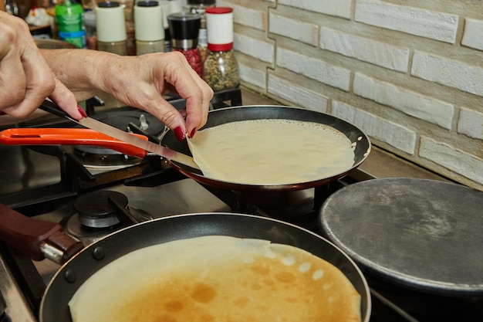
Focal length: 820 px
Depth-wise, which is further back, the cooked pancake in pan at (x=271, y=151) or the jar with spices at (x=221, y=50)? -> The jar with spices is more distant.
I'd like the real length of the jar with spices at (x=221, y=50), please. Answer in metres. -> 0.122 meters end to end.
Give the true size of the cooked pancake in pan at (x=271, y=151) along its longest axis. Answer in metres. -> Probably 0.186 meters.
